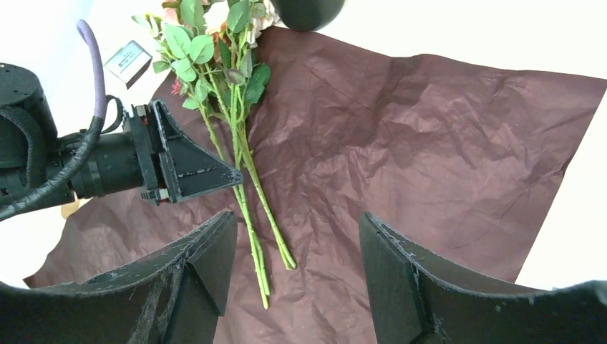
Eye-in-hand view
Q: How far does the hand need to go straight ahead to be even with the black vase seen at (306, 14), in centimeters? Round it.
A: For the fingertips to be even with the black vase seen at (306, 14), the arm must advance 34 cm.
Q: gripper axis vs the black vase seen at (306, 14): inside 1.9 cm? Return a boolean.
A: False
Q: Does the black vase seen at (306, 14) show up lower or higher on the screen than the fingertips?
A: The black vase seen at (306, 14) is higher in the photo.
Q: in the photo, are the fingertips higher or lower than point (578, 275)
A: In the photo, the fingertips appear higher than point (578, 275).
